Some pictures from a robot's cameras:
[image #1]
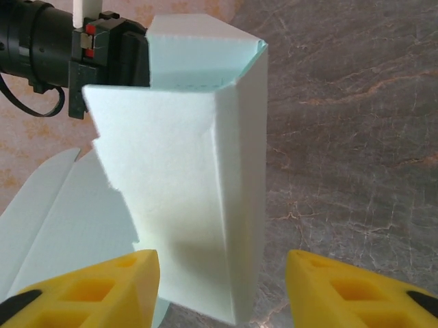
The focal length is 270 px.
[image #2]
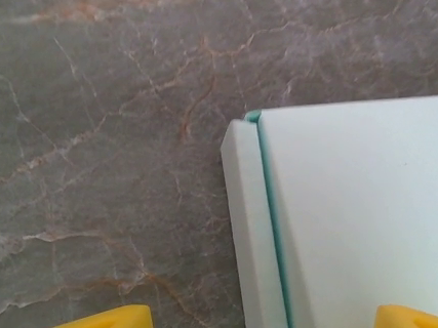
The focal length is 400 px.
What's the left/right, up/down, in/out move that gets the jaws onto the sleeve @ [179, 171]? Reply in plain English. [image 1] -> The gripper-frame move from the fingertips to the sleeve @ [179, 171] is 1.3cm left, 3.6cm up and 0.1cm forward.
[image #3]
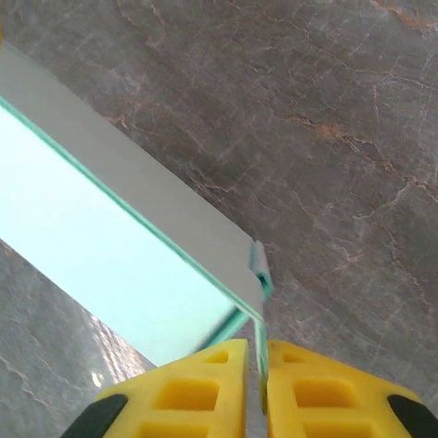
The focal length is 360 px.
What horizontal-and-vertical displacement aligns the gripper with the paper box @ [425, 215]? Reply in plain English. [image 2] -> For a straight-on approach to the paper box @ [425, 215], shift the end effector 4.7cm right and 1.1cm up.
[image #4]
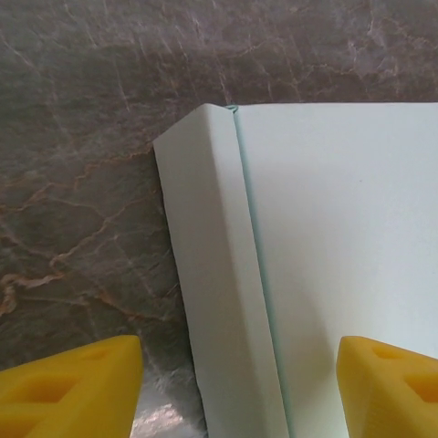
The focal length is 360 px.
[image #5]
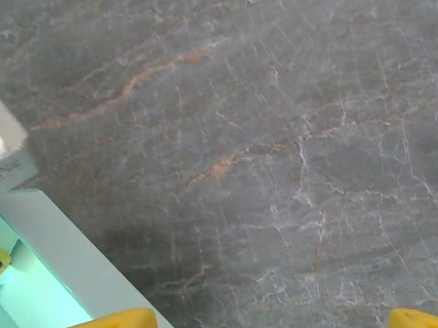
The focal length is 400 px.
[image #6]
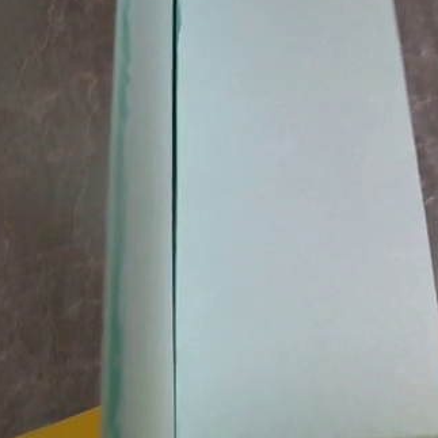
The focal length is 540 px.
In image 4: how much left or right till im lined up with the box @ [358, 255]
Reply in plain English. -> The left/right gap between the gripper fingers and the box @ [358, 255] measures 3.5cm right.
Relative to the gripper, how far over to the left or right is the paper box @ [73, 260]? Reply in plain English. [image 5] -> Seen from the wrist camera, the paper box @ [73, 260] is offset from the fingertips by 10.9cm left.
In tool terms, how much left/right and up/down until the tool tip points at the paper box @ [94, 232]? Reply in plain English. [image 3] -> Aligning the claw with the paper box @ [94, 232] in the tool frame takes 4.6cm left and 2.5cm up.
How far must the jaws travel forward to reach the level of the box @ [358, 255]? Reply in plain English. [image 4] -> Along the gripper's pointing direction, the box @ [358, 255] lies ahead of the fingertips by 2.2cm.
